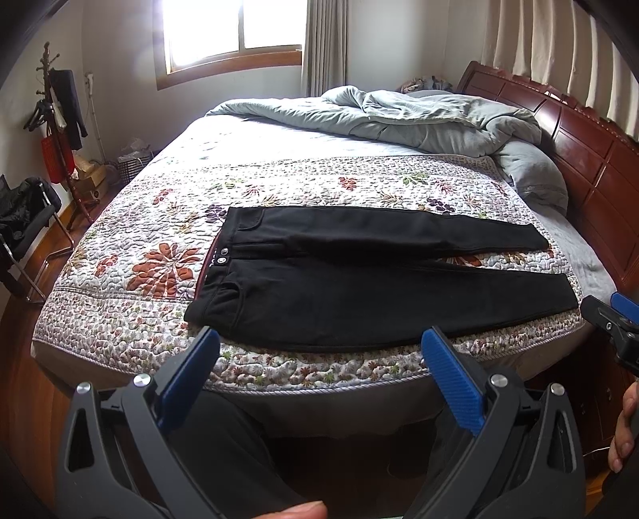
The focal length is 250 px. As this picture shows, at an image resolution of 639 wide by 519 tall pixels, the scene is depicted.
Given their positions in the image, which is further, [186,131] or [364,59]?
[364,59]

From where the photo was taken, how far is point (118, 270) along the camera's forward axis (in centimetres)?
42.7

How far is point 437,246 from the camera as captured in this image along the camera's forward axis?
48.4 cm

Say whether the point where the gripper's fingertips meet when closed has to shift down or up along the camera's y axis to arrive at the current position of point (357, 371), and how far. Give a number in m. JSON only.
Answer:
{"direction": "down", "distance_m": 0.127}

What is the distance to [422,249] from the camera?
47.8 centimetres

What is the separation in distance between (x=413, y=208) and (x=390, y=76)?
1.897 m

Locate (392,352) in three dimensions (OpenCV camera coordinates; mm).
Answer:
(110, 139, 351)

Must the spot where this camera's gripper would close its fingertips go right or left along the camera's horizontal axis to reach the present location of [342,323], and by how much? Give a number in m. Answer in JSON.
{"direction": "right", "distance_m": 0.033}

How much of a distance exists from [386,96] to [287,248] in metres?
1.201

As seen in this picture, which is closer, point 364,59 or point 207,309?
point 207,309

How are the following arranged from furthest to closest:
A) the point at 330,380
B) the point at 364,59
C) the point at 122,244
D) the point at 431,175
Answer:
1. the point at 364,59
2. the point at 431,175
3. the point at 122,244
4. the point at 330,380

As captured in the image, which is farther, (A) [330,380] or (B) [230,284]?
(B) [230,284]

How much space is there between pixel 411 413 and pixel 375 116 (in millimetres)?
1143

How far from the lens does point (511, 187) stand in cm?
72.8

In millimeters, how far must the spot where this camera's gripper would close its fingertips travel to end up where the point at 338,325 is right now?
253

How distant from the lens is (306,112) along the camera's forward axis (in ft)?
3.730

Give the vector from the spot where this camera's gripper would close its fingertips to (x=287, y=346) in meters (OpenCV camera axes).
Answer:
(-0.050, 0.090, 0.217)

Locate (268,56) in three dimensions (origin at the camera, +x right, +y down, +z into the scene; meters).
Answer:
(-0.454, -1.751, 1.506)

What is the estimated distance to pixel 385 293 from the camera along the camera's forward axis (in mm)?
419

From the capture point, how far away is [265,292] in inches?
15.98

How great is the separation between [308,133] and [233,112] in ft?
2.205

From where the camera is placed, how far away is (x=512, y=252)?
49.5 centimetres

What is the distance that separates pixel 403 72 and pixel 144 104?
248.6 cm

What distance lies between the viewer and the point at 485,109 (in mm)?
833

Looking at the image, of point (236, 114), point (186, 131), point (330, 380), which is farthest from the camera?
point (236, 114)

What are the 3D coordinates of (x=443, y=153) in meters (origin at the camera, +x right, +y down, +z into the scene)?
(0.519, -0.462, 0.879)

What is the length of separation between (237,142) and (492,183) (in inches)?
45.10
